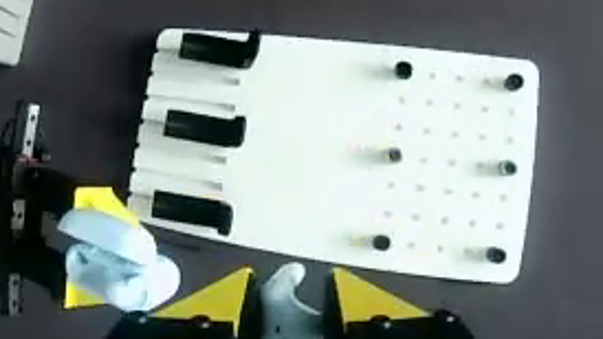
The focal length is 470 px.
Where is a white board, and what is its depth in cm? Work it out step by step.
Location: (315, 188)
Endpoints: (322, 260), (346, 42)
Size in pixels = sqrt((346 - 322)**2 + (260 - 42)**2) = 219 px
True size ~ 15.8 cm
Distance from the camera = focal length * true size / size in pixels = 470 * 15.8 / 219 = 33.9 cm
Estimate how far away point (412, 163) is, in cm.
31.3
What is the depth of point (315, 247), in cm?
31.5
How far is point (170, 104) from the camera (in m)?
0.356
